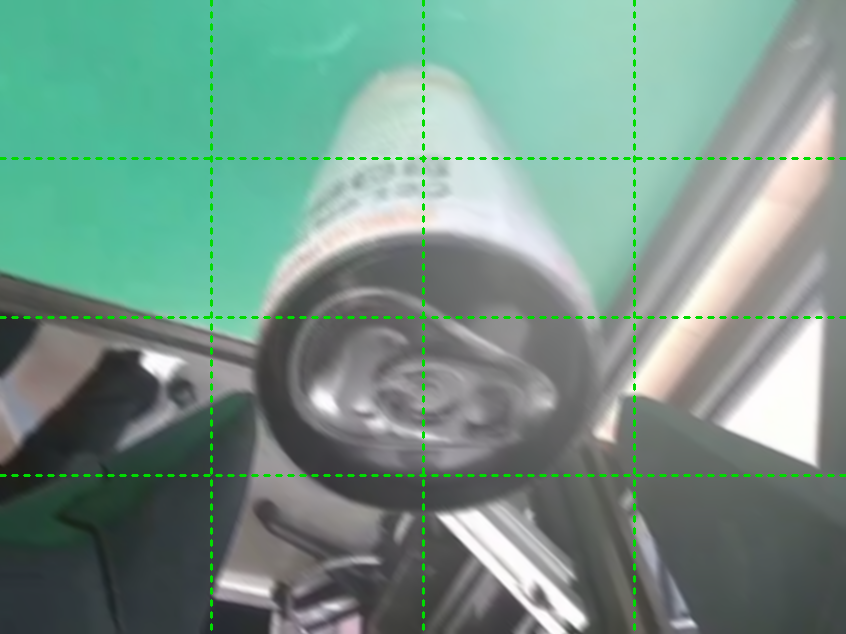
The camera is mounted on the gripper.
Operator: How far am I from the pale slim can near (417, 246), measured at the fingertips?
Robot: 3.9 cm
